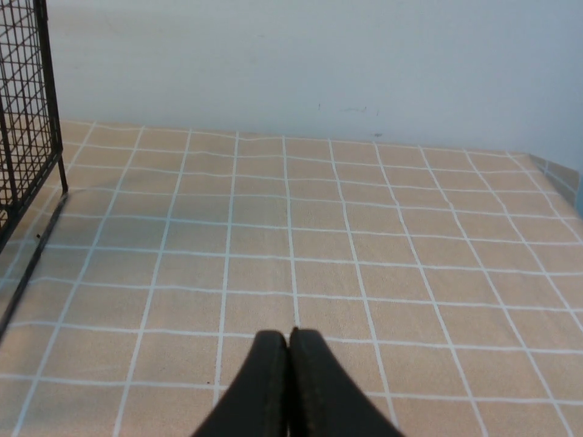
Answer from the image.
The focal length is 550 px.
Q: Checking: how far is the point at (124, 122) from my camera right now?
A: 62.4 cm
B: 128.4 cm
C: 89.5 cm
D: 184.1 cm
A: A
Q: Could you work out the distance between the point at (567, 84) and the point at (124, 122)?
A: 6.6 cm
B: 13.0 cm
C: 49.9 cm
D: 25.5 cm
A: C
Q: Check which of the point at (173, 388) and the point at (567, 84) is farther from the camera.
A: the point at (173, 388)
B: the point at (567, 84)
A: B
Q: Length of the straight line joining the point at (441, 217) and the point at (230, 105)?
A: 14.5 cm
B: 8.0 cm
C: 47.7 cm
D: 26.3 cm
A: D
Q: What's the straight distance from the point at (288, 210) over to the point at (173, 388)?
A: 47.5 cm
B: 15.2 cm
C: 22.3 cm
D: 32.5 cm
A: C
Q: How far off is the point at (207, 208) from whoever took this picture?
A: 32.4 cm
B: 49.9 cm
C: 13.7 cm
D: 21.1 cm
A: B
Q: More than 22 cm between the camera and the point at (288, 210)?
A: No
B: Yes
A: B
